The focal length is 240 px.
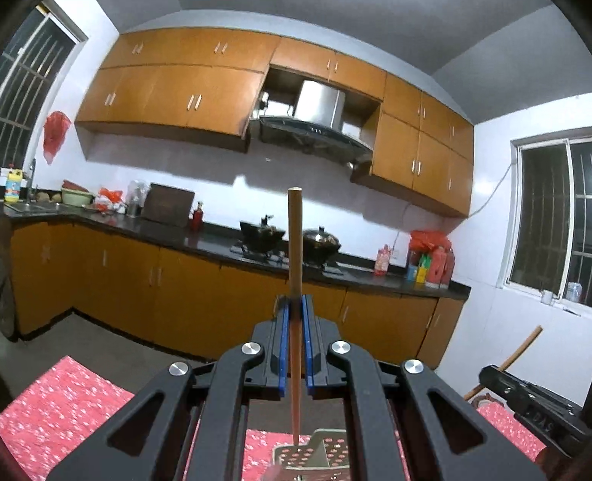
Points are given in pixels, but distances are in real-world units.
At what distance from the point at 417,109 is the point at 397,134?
0.38 metres

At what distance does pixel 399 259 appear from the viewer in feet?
6.76

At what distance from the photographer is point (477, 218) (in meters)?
1.64

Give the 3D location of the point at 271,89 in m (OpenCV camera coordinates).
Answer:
(-0.210, -1.286, 1.699)

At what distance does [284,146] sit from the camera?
1.76m

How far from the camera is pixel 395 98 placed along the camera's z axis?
1535 millimetres

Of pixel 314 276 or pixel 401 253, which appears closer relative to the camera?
pixel 314 276

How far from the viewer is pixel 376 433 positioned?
0.04 meters

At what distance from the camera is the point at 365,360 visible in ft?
0.22

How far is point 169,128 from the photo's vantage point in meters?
1.37

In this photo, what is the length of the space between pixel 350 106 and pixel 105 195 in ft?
7.26

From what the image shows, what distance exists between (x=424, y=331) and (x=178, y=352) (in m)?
1.78

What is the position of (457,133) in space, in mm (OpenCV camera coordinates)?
(1523, -1009, 1665)

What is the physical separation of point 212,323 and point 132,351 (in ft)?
2.00

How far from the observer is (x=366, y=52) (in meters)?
1.48

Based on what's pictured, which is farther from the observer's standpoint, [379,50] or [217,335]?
[379,50]

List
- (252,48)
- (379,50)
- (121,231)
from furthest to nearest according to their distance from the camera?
(379,50), (252,48), (121,231)

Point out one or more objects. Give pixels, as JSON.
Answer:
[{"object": "wooden chopstick", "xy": [295, 247]}, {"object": "perforated metal utensil holder", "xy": [315, 464]}]
